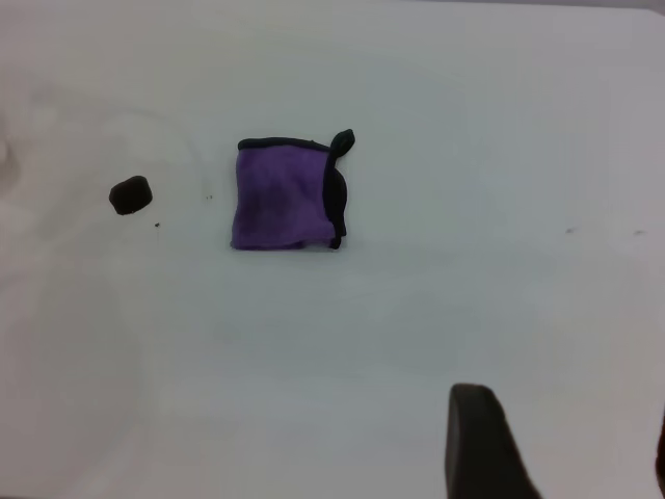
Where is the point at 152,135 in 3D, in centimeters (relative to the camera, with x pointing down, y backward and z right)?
(-12.1, -64.3, -17.7)

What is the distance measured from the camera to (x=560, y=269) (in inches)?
21.67

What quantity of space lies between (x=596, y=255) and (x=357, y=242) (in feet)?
0.685

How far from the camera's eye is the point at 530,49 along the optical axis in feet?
2.293

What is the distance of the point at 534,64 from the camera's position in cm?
68.6

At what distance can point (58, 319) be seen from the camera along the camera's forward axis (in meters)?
0.534

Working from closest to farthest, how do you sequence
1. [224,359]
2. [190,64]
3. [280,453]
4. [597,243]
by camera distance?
[280,453], [224,359], [597,243], [190,64]

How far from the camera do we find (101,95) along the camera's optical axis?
67.3 centimetres

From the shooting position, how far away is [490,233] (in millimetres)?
572

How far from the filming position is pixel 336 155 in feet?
2.031

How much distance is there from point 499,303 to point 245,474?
0.811 feet

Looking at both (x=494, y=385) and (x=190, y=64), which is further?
(x=190, y=64)

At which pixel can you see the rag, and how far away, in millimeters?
(283, 197), 585 millimeters

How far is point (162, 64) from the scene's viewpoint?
69.7 centimetres

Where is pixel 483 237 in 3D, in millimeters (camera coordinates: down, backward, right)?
(-16, -570, 141)

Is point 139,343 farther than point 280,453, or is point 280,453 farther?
point 139,343

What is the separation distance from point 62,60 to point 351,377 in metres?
0.484

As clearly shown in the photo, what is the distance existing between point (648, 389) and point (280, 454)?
11.33 inches
